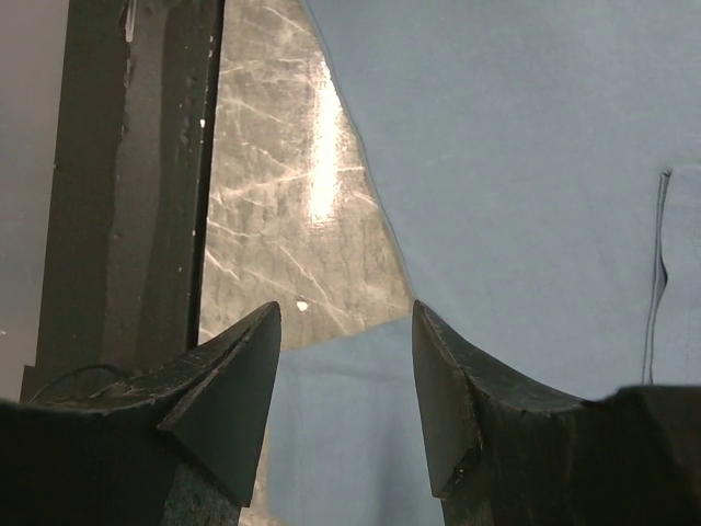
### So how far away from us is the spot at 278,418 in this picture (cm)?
Approximately 28.3 centimeters.

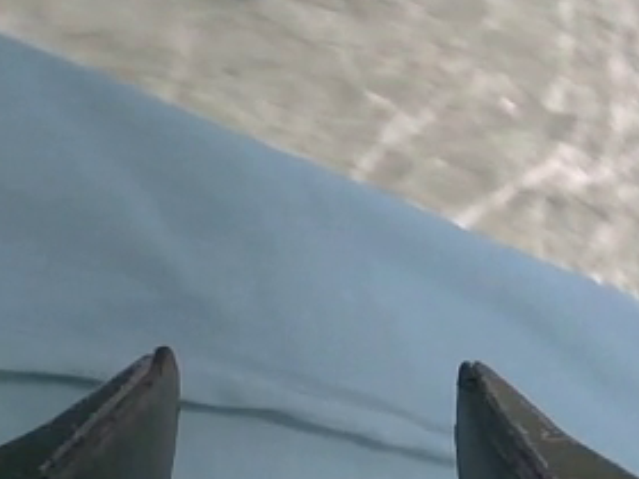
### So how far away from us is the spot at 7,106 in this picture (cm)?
Approximately 27.3 centimeters.

